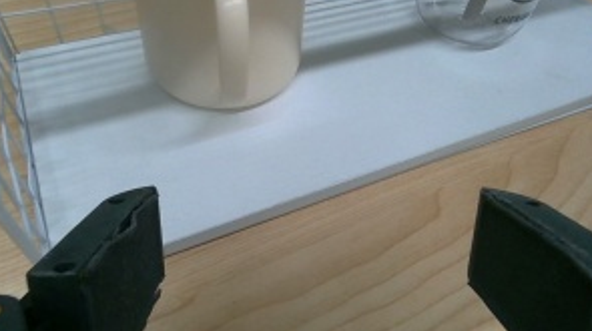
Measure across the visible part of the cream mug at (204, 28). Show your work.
Real size ~ 7.6 cm
Edge pixels: (141, 28), (302, 28)
Size in the image = 302 - 141 = 161 px
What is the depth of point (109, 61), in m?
0.247
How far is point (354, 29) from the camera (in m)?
0.281
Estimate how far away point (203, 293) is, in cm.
18.6
